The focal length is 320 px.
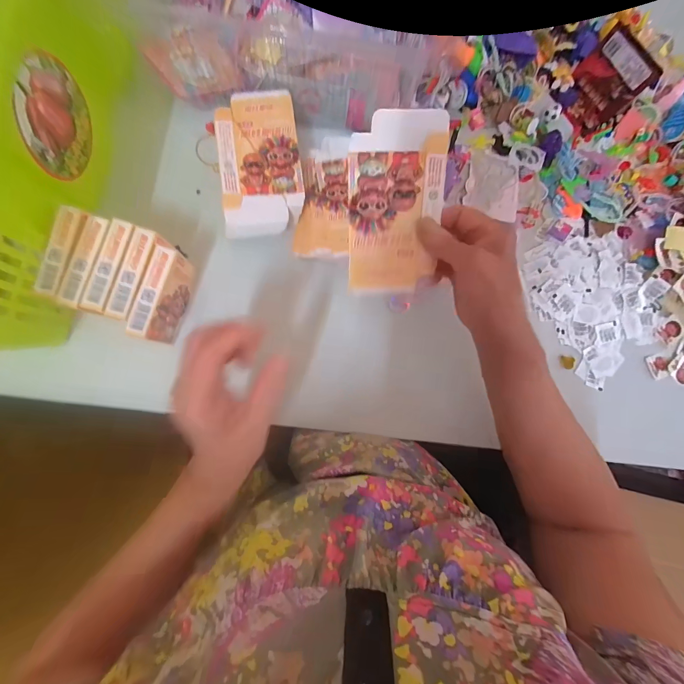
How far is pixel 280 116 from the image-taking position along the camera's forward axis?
0.35 meters

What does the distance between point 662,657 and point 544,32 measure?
618mm

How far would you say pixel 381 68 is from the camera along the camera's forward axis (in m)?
0.38

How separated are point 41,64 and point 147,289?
19.6 cm

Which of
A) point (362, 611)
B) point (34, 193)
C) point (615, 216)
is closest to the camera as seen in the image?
point (362, 611)

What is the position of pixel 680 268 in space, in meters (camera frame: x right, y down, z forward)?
(0.421, -0.092, 0.397)

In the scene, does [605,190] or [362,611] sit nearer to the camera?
[362,611]

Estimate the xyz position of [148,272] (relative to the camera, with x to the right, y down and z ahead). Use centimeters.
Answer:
(-18.3, -6.6, 30.2)

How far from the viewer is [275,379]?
0.770 ft

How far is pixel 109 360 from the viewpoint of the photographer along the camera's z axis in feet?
1.60

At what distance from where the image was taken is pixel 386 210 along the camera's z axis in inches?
10.96

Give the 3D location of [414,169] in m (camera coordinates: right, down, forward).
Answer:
(0.060, -0.144, 0.268)

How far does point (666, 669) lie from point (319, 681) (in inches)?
7.32

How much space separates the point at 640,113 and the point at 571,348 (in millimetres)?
320

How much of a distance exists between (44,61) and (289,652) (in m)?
0.47

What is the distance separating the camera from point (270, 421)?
0.24m

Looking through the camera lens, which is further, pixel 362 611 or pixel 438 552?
pixel 438 552

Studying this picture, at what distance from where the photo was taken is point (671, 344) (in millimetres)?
398

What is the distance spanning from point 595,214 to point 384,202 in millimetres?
326

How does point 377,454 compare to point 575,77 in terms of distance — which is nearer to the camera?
point 377,454

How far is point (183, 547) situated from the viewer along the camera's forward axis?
261 millimetres

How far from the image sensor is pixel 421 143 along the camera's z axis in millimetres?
261

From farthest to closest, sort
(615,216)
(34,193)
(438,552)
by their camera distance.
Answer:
(615,216)
(34,193)
(438,552)
